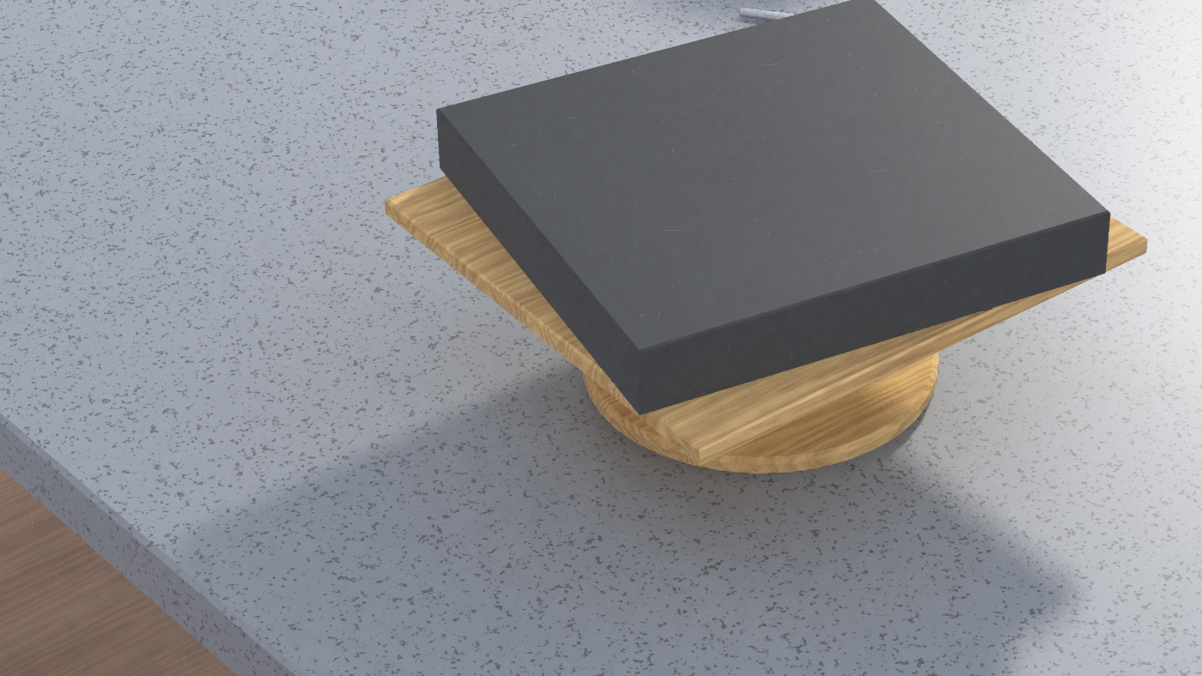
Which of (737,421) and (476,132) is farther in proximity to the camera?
(476,132)

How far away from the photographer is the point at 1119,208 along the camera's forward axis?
51.60 inches

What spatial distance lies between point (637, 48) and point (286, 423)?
30.6 cm

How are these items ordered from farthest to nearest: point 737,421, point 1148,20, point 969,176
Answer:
point 1148,20, point 969,176, point 737,421

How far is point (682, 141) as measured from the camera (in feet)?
3.867

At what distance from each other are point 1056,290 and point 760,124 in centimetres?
12.8

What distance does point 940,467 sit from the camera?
117.4 centimetres

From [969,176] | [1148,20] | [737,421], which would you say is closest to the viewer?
[737,421]

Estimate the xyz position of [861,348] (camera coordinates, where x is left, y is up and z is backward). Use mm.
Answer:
(-92, -4, -1117)

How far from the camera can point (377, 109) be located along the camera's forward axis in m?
1.388

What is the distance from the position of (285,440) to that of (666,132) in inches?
7.27

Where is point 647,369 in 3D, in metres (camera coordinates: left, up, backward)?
(-0.016, -0.011, -1.078)

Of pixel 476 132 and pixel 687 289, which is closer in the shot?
pixel 687 289

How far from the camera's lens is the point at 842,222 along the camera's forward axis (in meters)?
1.132

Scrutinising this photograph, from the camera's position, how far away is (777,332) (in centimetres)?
109.5

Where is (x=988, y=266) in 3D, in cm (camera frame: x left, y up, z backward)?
(-13.7, 2.5, -112.2)

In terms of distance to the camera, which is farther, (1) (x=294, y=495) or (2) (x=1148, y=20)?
(2) (x=1148, y=20)

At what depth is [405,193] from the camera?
1.205 metres

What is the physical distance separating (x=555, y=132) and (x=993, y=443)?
0.659 ft

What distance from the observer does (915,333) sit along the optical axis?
1.124m

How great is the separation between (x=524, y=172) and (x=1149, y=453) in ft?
0.835

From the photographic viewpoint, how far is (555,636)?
110.2 centimetres

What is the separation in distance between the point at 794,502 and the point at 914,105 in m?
0.160
